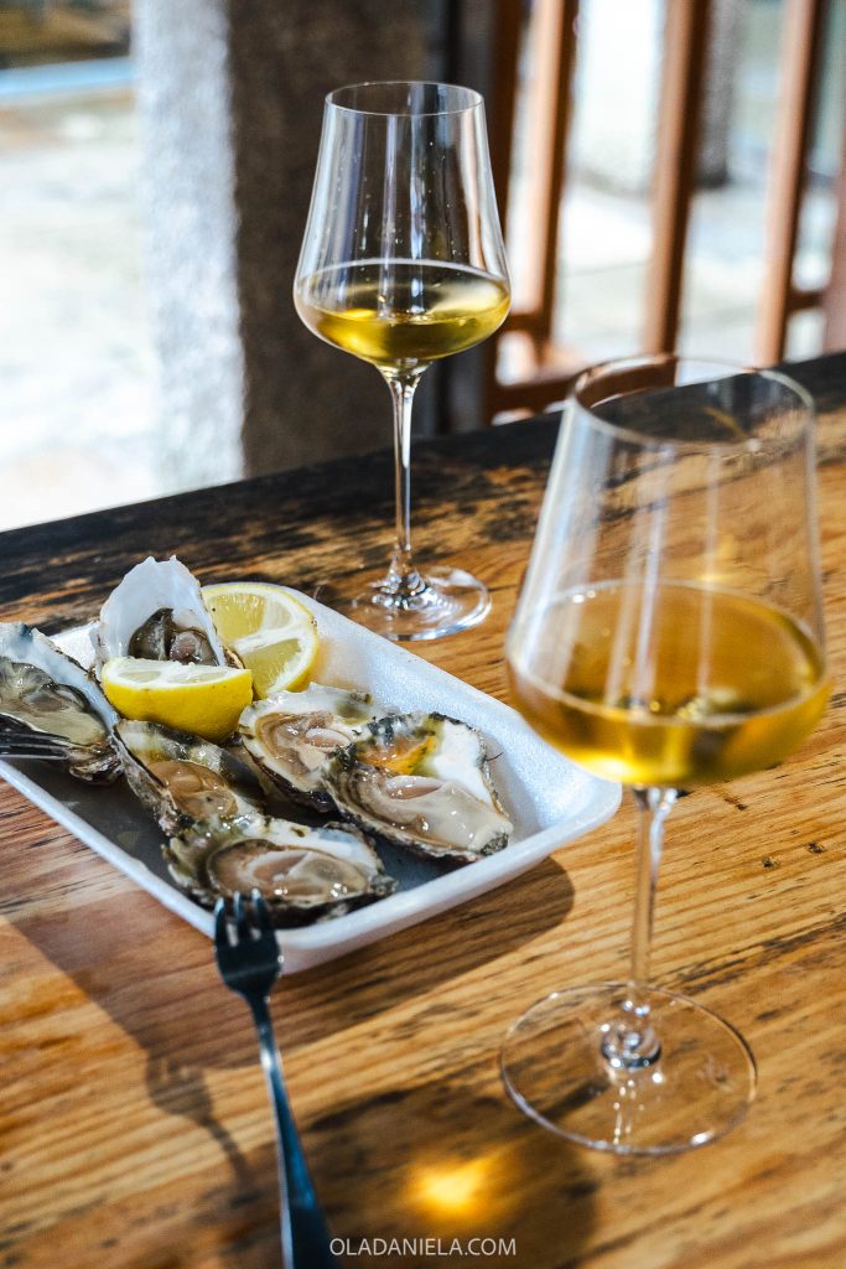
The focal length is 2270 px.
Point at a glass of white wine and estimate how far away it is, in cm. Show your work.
Location: (662, 692)
Endpoints: (623, 1149), (693, 362)
Apparent size = √((693 - 623)² + (1149 - 362)²) = 790 px
Real size ≈ 22.7 cm
Depth = focal length · real size / apparent size = 2270 · 22.7 / 790 = 65.2 cm
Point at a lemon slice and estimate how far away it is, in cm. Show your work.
Location: (178, 694)
Endpoints: (102, 682), (248, 704)
Apparent size = √((248 - 102)² + (704 - 682)²) = 148 px
Real size ≈ 5.4 cm
Depth = focal length · real size / apparent size = 2270 · 5.4 / 148 = 82.8 cm
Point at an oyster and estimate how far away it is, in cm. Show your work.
Location: (278, 864)
Endpoints: (166, 851), (394, 882)
Apparent size = √((394 - 166)² + (882 - 851)²) = 230 px
Real size ≈ 7.6 cm
Depth = focal length · real size / apparent size = 2270 · 7.6 / 230 = 75.0 cm
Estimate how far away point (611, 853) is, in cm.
81.0
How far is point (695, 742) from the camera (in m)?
0.65
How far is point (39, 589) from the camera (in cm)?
101.3
